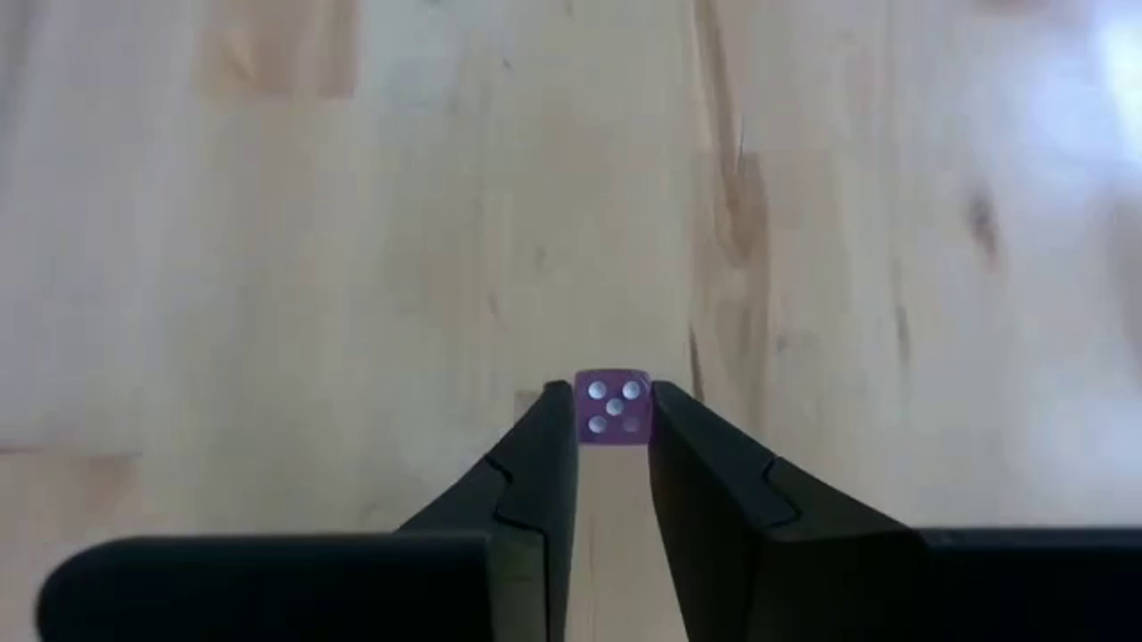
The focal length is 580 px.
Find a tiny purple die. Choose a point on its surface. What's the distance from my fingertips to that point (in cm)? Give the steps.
Where the fingertips would meet: at (625, 416), depth ≈ 10.9 cm
Tiny purple die: at (612, 391), depth ≈ 10.7 cm
Forward = object depth - fingertip depth = 10.7 - 10.9 = -0.2 cm
Right of the fingertips ≈ -0.2 cm
Down from the fingertips ≈ -0.5 cm
Total distance = √(forward² + right² + down²) = √((-0.2)² + (-0.2)² + (-0.5)²) = 0.6 cm
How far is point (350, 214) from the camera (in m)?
0.150
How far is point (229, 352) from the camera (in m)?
0.141
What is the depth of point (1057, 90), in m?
0.169
